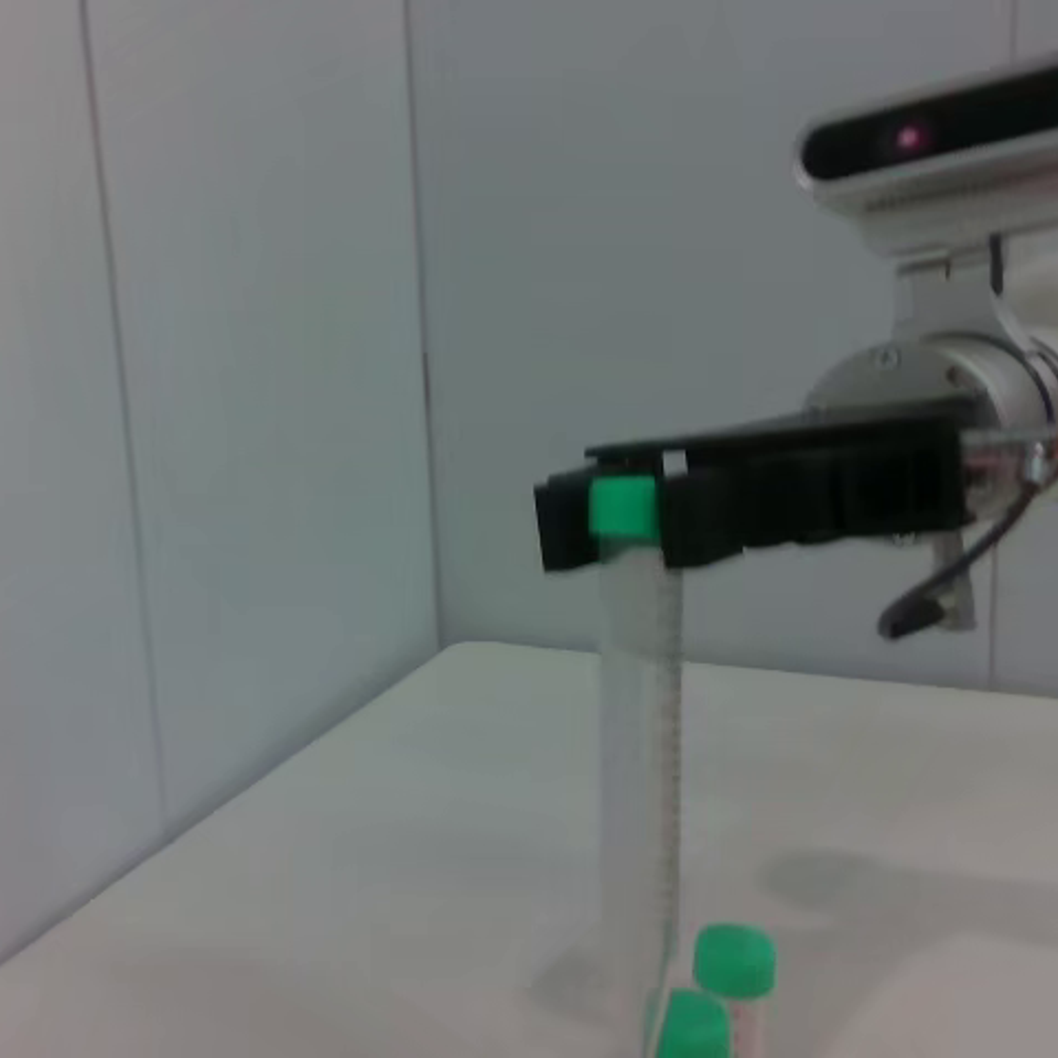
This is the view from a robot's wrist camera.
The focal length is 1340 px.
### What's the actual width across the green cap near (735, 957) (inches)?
~0.8 in.

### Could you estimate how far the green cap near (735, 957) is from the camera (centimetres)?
~35.1 cm.

